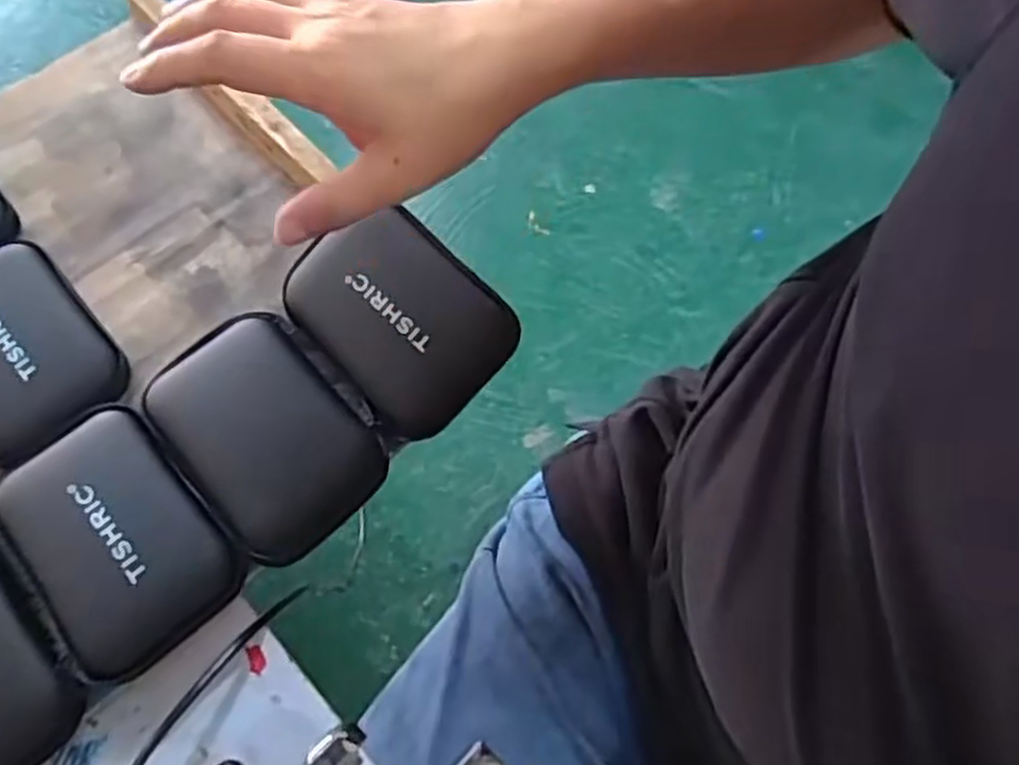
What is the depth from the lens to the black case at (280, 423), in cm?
45.2
